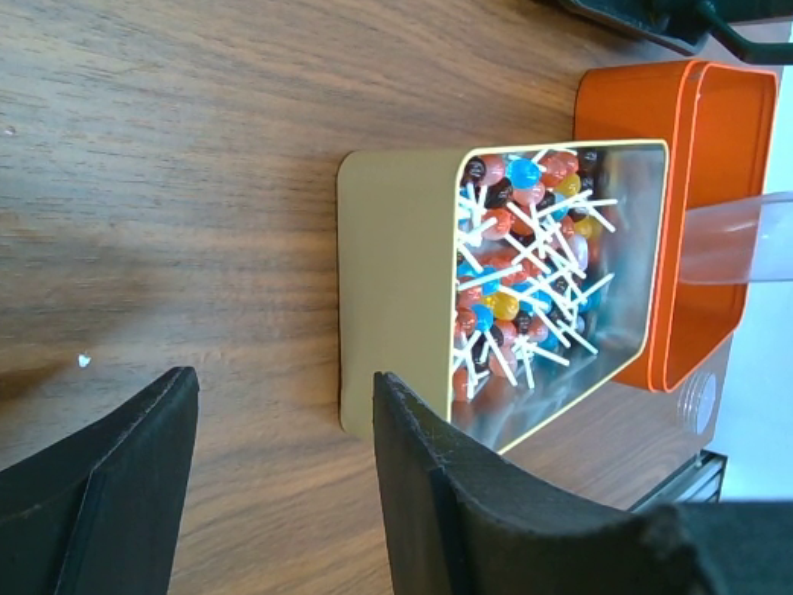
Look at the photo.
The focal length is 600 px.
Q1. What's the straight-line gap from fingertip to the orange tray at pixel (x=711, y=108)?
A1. 0.444 m

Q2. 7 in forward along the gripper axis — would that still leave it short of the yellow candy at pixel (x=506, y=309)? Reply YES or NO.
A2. NO

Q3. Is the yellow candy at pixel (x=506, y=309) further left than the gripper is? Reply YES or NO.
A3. NO

